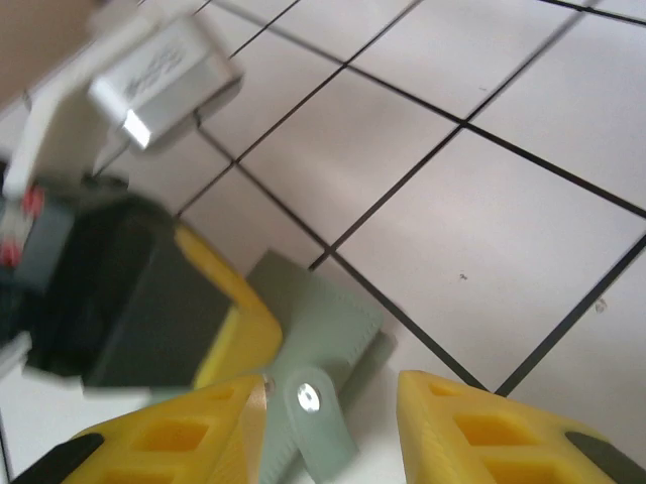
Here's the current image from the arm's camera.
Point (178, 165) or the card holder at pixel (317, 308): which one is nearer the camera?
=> the card holder at pixel (317, 308)
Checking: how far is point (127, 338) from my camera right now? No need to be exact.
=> 13 centimeters
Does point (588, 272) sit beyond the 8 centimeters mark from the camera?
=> yes
